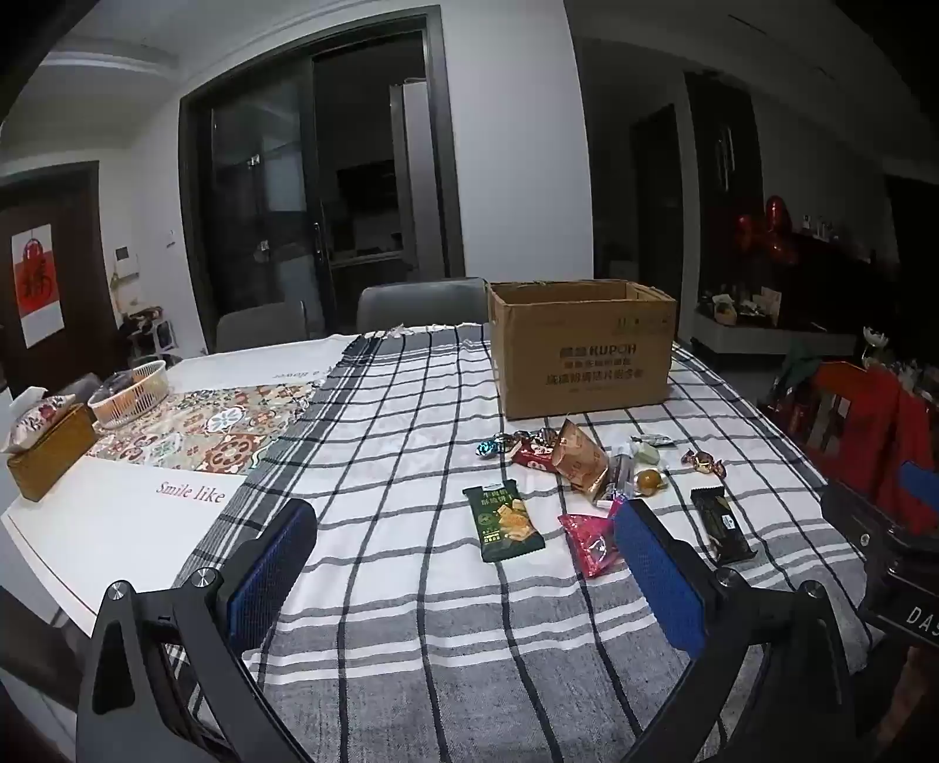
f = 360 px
How wide is the green cracker packet located at (x=503, y=526), so I know how far to open the claw?
Options: 20 mm | 31 mm | 46 mm

46 mm

What's the distance to the cardboard box located at (x=572, y=345) from the camera position?
Options: 2483 mm | 751 mm | 413 mm | 1366 mm

413 mm

Depth of the green cracker packet located at (x=503, y=526) from the viewer?
Options: 765 mm | 472 mm | 291 mm

291 mm

